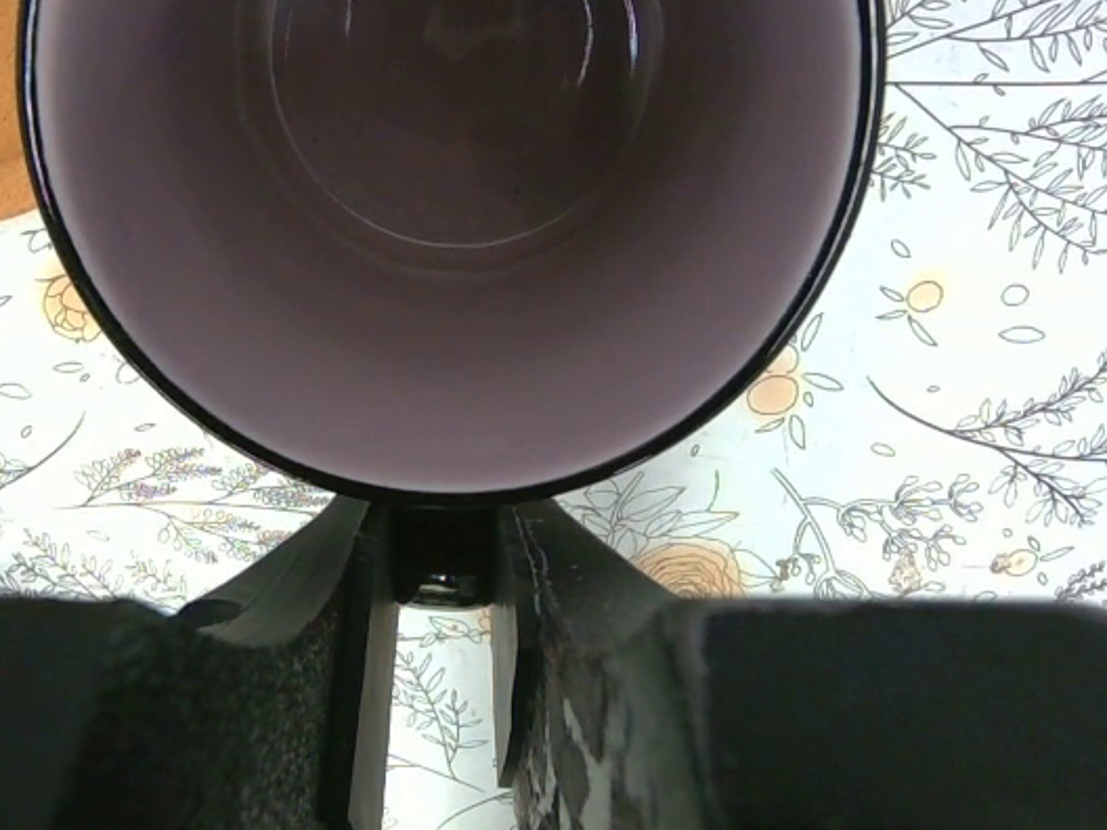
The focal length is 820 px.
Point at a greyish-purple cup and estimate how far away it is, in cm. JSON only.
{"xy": [449, 160], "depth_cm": 16.7}
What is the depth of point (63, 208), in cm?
8.7
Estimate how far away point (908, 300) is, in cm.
19.8
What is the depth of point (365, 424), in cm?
10.3
